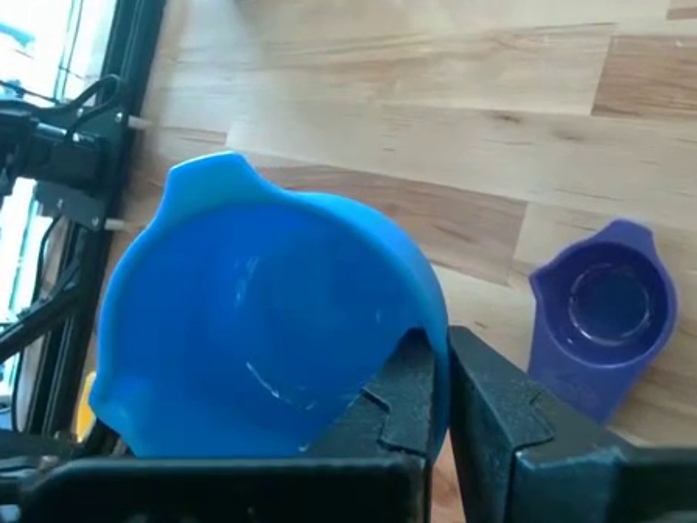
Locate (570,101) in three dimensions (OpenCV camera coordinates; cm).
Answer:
(10.7, -7.7, 23.5)

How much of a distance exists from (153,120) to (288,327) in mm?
463

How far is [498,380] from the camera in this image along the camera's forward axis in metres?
0.077

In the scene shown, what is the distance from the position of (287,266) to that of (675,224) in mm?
166

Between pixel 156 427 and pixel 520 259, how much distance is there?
7.24 inches

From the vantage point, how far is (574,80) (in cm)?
23.5

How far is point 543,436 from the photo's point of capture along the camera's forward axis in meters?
0.060

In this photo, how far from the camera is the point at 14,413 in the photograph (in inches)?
26.82

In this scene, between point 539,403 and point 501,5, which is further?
point 501,5

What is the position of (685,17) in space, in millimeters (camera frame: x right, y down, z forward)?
(145, -105, 204)

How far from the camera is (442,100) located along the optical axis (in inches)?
11.29

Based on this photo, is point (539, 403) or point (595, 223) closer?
point (539, 403)

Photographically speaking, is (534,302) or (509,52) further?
(509,52)

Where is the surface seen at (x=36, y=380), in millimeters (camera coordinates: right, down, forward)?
(-356, 137, 606)

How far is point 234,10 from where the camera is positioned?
451 mm

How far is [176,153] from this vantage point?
0.490 meters

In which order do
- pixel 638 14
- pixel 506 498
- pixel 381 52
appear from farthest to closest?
pixel 381 52
pixel 638 14
pixel 506 498

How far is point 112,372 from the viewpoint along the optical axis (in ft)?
0.380

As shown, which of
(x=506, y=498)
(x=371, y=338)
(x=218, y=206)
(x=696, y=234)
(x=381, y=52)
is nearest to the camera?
(x=506, y=498)

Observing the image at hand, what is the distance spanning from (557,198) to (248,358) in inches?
6.67

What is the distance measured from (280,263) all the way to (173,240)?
2.9 centimetres

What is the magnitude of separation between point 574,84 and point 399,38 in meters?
0.124

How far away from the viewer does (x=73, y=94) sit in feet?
2.194
